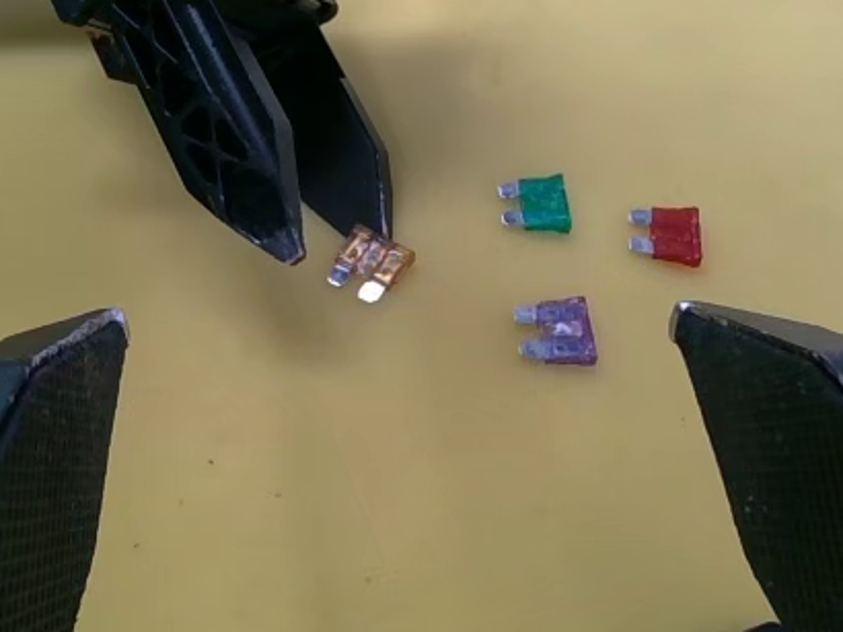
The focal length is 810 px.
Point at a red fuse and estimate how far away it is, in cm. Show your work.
Location: (671, 237)
Endpoints: (634, 237), (700, 237)
Span in pixels = 700 − 634 = 66 px
Physical span ≈ 1.7 cm
Depth = focal length × physical span / span in pixels = 810 × 1.7 / 66 = 20.9 cm
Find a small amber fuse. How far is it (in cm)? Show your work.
Location: (369, 256)
Endpoints: (341, 251), (398, 281)
Span in pixels = √((398 − 341)² + (281 − 251)²) = 64 px
Physical span ≈ 1.7 cm
Depth = focal length × physical span / span in pixels = 810 × 1.7 / 64 = 21.5 cm
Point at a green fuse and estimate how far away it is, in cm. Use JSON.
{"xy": [543, 200], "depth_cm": 23.1}
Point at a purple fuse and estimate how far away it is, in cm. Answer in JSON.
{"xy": [566, 340], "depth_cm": 20.2}
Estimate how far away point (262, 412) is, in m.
0.193
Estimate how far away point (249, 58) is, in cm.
20.0
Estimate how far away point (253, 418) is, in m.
0.192
